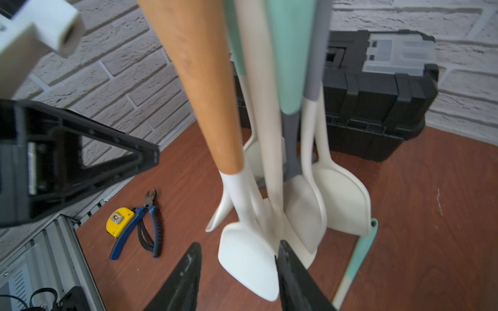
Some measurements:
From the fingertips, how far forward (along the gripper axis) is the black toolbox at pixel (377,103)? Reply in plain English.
Only counting the approach direction, the black toolbox at pixel (377,103) is forward of the fingertip plane by 233 millimeters.
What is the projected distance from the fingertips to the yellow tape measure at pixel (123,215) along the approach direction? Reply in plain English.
The along-axis distance from the fingertips to the yellow tape measure at pixel (123,215) works out to 248 millimeters.
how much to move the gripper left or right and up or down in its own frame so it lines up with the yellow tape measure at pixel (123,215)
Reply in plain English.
To line the gripper up with the yellow tape measure at pixel (123,215) in its own frame, it should move 282 millimeters left and 225 millimeters down.
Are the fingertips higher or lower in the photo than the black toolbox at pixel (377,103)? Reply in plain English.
In the photo, the fingertips appear lower than the black toolbox at pixel (377,103).
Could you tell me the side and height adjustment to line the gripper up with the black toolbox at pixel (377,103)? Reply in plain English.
Relative to where the gripper currently aims, the black toolbox at pixel (377,103) lies 226 millimeters right and 28 millimeters up.
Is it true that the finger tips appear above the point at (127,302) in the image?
Yes.
